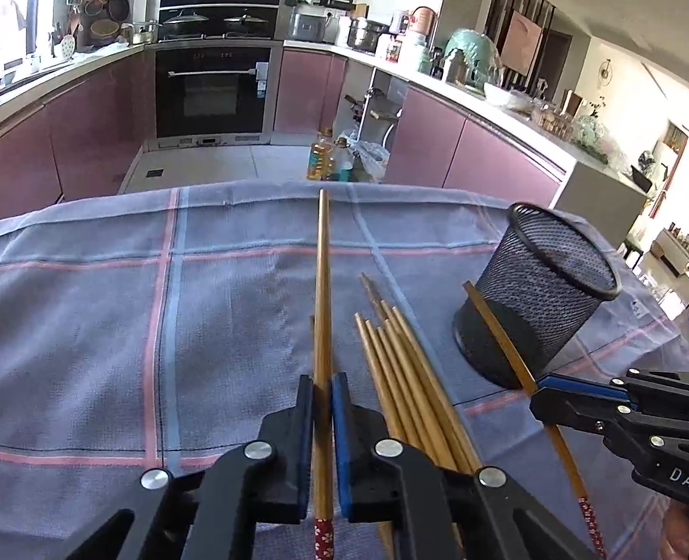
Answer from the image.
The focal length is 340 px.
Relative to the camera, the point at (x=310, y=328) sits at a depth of 19.5 cm.
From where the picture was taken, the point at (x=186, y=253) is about 21.5 cm away.
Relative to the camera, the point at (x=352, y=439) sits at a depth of 8.3 cm.
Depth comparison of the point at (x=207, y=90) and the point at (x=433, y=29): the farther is the point at (x=207, y=90).
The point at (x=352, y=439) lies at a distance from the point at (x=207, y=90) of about 233.2 cm.
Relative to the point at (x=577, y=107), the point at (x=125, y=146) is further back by 56.7 cm.
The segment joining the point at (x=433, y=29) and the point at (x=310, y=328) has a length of 184.9 cm.
